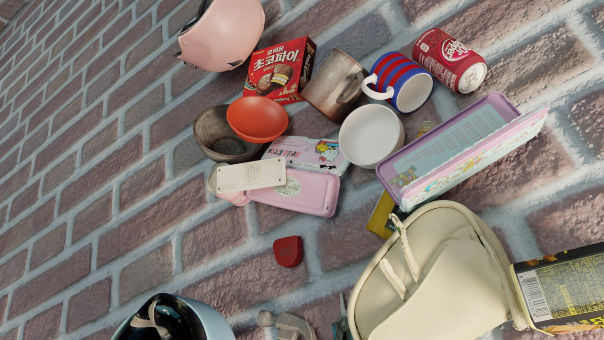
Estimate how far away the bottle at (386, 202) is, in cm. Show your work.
Edges: (435, 123), (379, 236)
Physical span ≈ 19.0 cm
Span in pixels = √((435 - 379)² + (236 - 123)²) = 126 px
Focal length ≈ 430 px
Depth = focal length · physical span / span in pixels = 430 · 19.0 / 126 = 64.8 cm
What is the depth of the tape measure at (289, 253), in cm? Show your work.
Edges: (288, 236), (288, 267)
Physical span ≈ 5.4 cm
Span in pixels = 267 - 236 = 31 px
Depth = focal length · physical span / span in pixels = 430 · 5.4 / 31 = 74.9 cm
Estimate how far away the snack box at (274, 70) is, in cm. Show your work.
Edges: (296, 38), (281, 105)
Physical span ≈ 14.6 cm
Span in pixels = √((296 - 281)² + (105 - 38)²) = 69 px
Depth = focal length · physical span / span in pixels = 430 · 14.6 / 69 = 91.0 cm
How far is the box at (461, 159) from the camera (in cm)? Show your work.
Edges: (392, 199), (544, 105)
Physical span ≈ 23.6 cm
Span in pixels = √((544 - 392)² + (199 - 105)²) = 179 px
Depth = focal length · physical span / span in pixels = 430 · 23.6 / 179 = 56.7 cm
